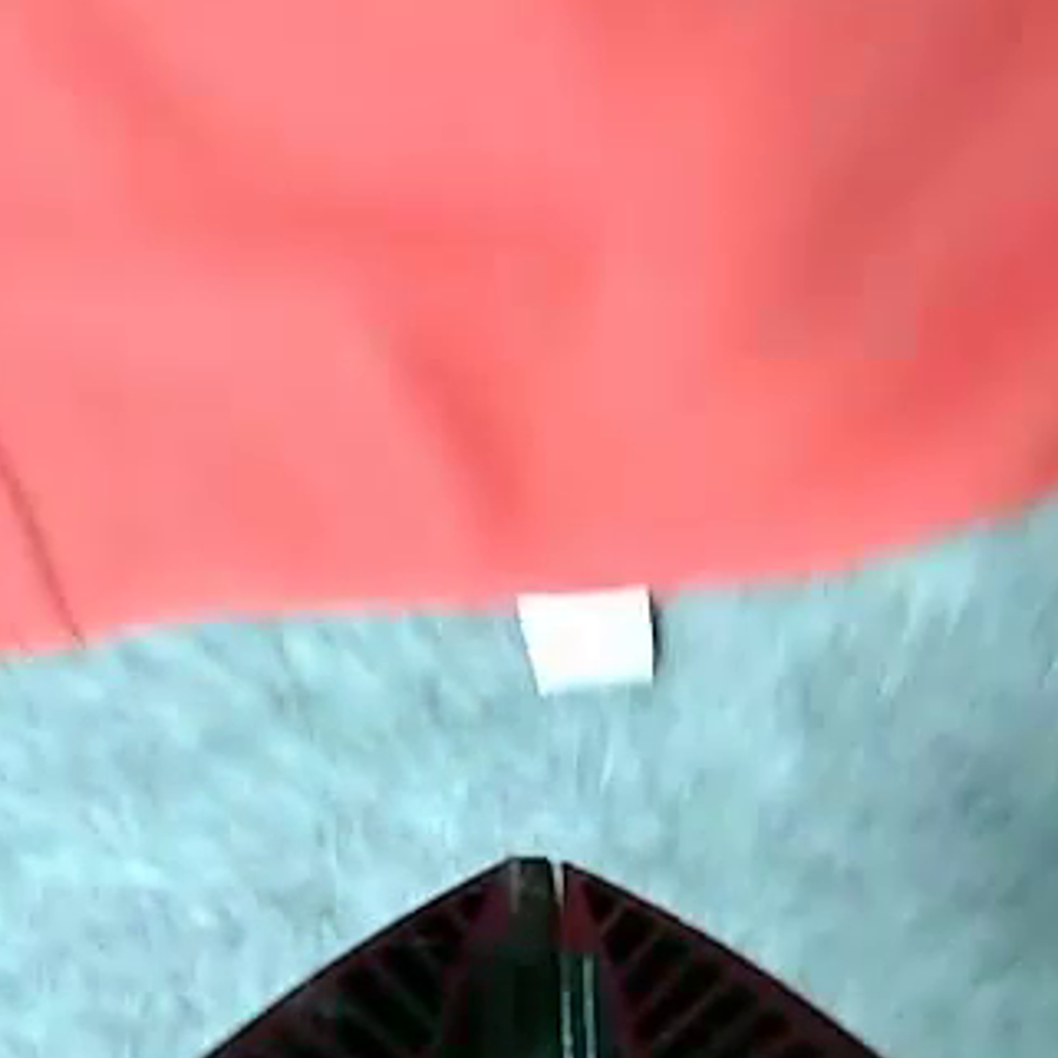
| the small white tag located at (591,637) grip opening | 0.016 m |
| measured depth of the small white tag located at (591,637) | 0.176 m |
